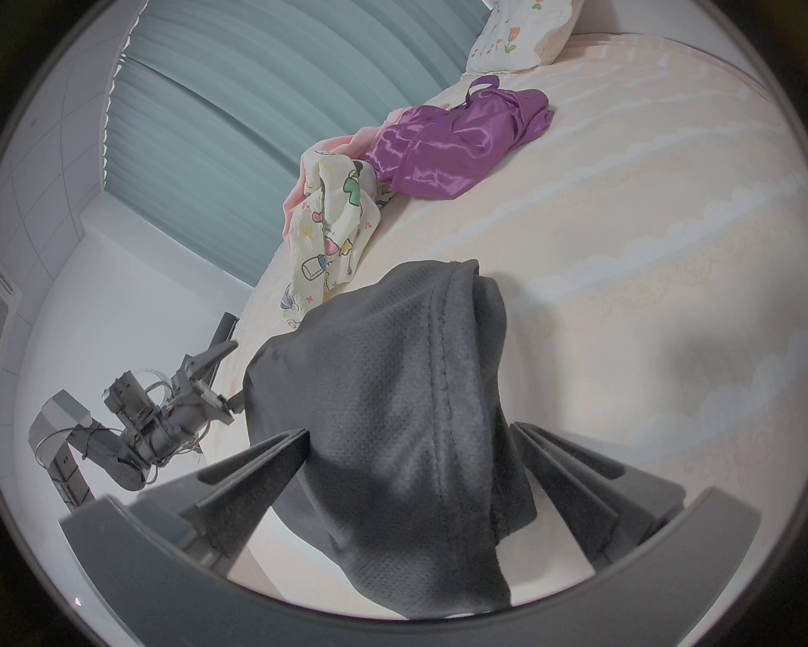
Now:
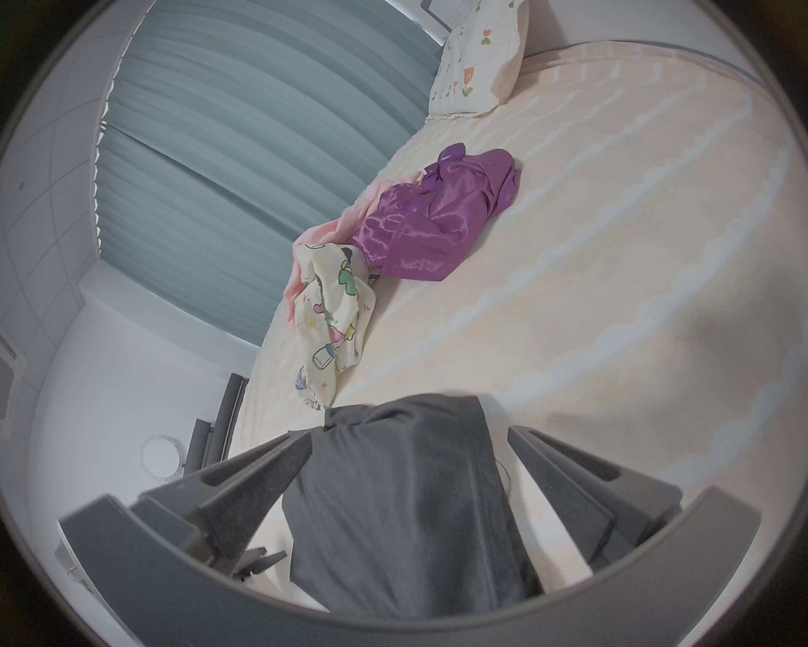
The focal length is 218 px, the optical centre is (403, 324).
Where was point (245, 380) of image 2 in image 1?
[237, 320]
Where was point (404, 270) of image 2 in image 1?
[416, 184]
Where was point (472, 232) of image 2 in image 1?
[495, 152]
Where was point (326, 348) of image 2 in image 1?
[318, 258]
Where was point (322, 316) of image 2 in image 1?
[319, 226]
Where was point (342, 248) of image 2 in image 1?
[353, 160]
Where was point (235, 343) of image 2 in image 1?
[232, 282]
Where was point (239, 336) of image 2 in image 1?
[236, 275]
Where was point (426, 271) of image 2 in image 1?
[440, 187]
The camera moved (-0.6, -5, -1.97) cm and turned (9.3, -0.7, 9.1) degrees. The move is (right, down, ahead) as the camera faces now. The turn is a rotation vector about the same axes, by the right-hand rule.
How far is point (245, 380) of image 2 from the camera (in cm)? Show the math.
In image 1: (237, 320)
Lens distortion: too large to triangulate
Estimated depth ≈ 224.0 cm
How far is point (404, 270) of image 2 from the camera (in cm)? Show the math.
In image 1: (416, 184)
Lens distortion: too large to triangulate
Estimated depth ≈ 24.1 cm
